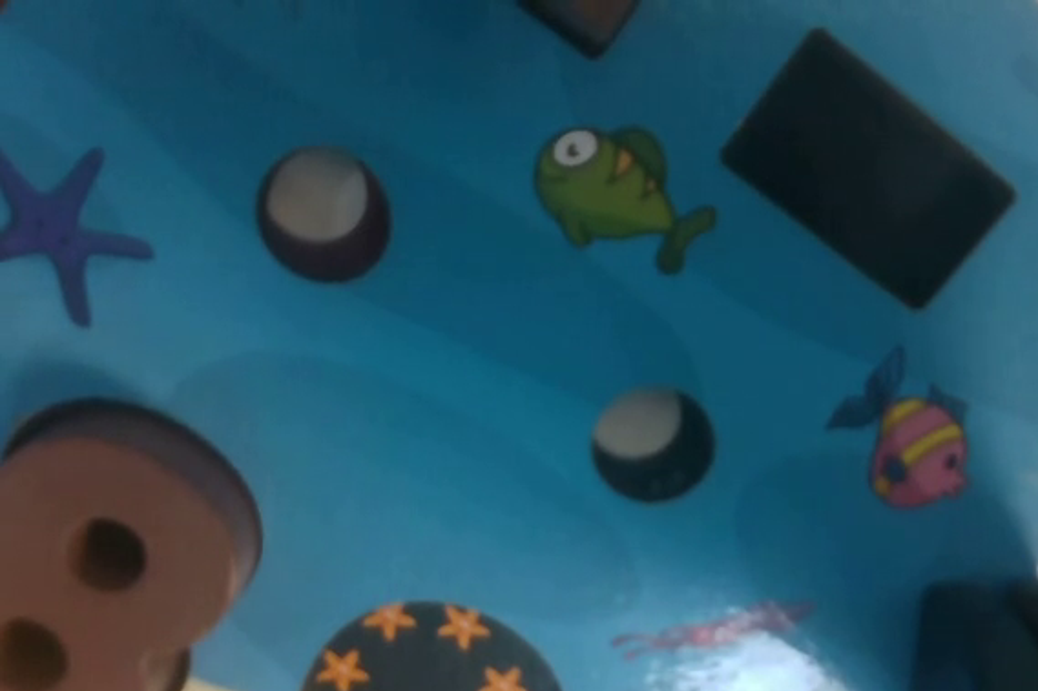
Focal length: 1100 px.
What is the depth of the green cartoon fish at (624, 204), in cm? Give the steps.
True size: about 1.8 cm
Edges: (565, 132), (677, 269)
Apparent size = sqrt((677 - 565)^2 + (269 - 132)^2) = 177 px
Depth = focal length * true size / apparent size = 1100 * 1.8 / 177 = 11.2 cm
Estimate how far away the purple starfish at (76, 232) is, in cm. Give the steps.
True size: about 1.7 cm
Edges: (76, 163), (76, 323)
Apparent size = 323 - 163 = 160 px
Depth = focal length * true size / apparent size = 1100 * 1.7 / 160 = 11.7 cm
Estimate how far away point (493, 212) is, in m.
0.114
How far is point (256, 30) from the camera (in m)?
0.108
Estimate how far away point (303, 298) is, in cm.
11.7
